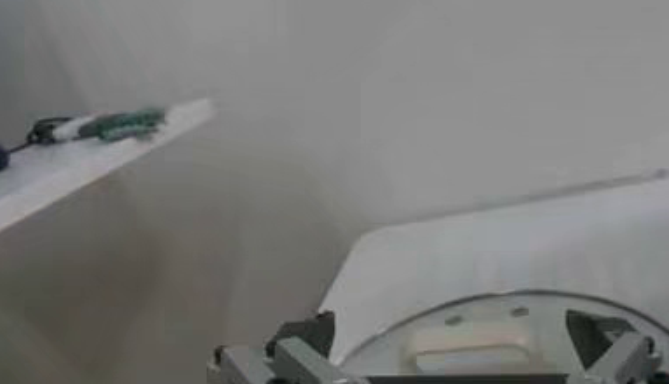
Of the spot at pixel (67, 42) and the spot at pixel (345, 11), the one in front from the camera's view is the spot at pixel (345, 11).
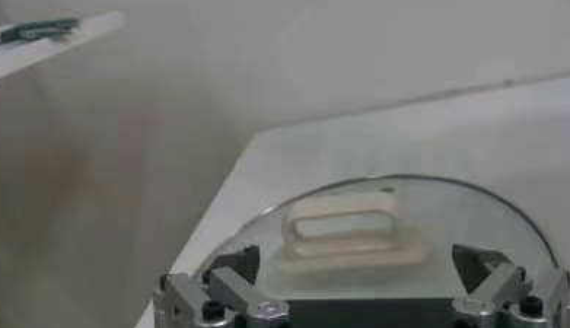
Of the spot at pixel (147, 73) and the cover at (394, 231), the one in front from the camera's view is the cover at (394, 231).
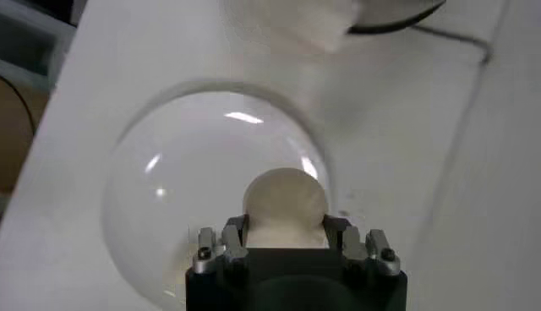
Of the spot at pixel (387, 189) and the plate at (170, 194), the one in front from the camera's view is the plate at (170, 194).
